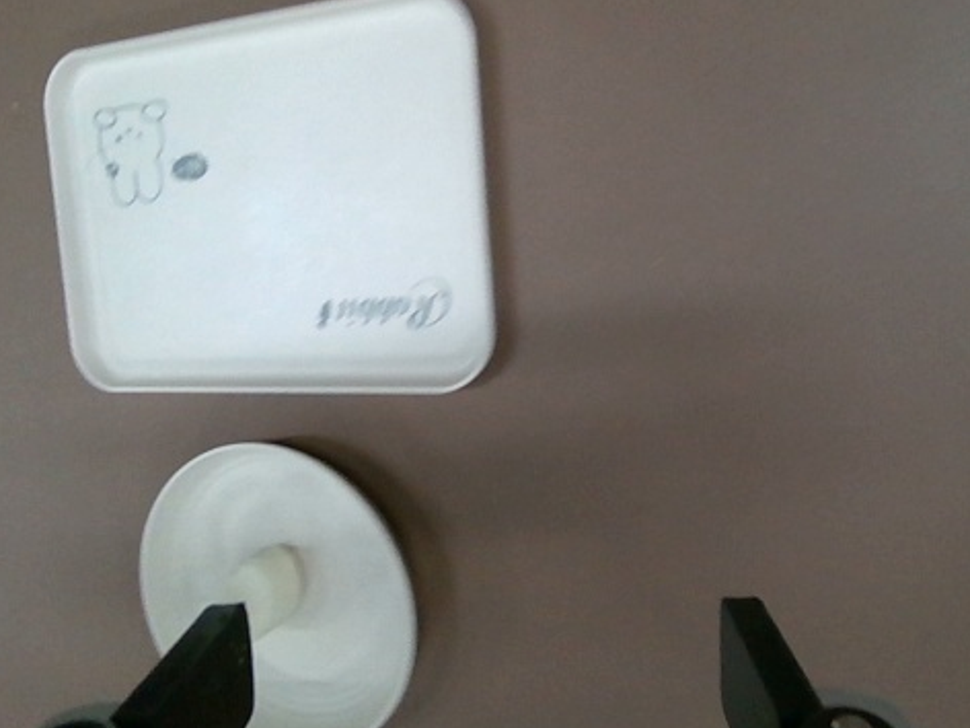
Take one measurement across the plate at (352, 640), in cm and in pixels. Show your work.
Actual size ~ 19.8 cm
Edges: (171, 480), (393, 712)
Apparent size = sqrt((393 - 171)**2 + (712 - 480)**2) = 321 px
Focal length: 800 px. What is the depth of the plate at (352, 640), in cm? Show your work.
Depth = focal length * actual size / apparent size = 800 * 19.8 / 321 = 49.3 cm
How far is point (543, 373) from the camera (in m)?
0.428
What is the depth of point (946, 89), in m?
0.350
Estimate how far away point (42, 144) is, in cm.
52.6
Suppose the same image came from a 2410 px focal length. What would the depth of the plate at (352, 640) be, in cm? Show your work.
Depth = focal length * actual size / apparent size = 2410 * 19.8 / 321 = 148.7 cm
